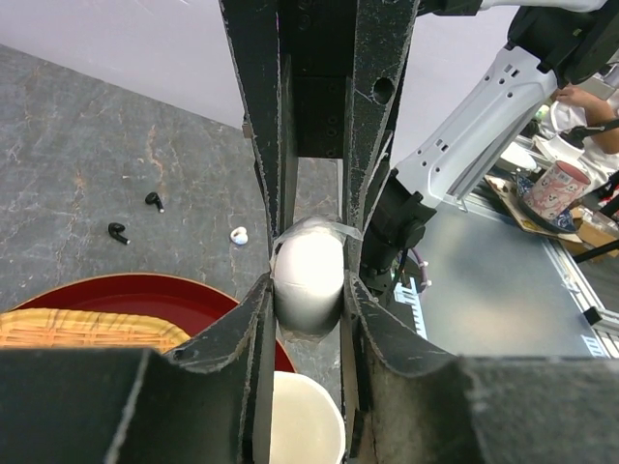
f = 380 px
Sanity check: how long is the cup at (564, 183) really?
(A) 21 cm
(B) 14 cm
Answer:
B
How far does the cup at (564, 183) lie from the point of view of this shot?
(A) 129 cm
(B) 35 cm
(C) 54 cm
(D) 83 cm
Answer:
D
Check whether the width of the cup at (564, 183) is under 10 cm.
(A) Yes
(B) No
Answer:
A
